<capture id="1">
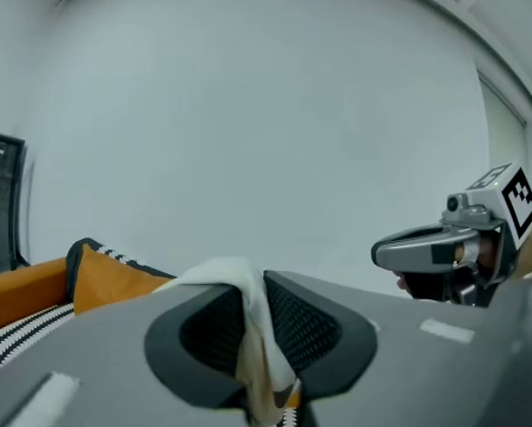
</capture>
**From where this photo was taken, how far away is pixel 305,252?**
72.1 centimeters

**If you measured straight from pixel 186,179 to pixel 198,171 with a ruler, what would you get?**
6.2 centimeters

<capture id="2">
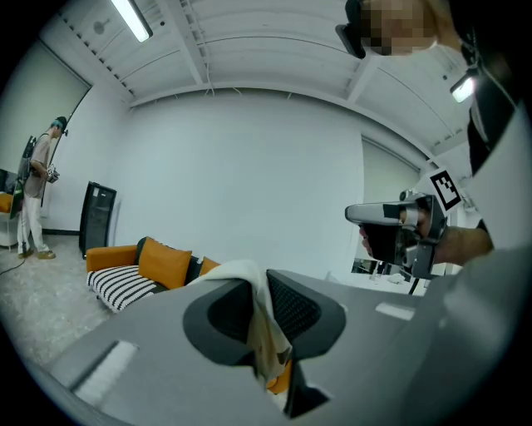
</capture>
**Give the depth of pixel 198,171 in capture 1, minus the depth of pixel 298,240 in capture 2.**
-40.1 centimeters

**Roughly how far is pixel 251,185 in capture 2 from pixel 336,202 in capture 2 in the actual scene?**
84.2 centimeters

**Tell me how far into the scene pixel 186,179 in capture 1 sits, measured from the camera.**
69.4 centimeters

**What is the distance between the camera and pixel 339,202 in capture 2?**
112.0 centimeters

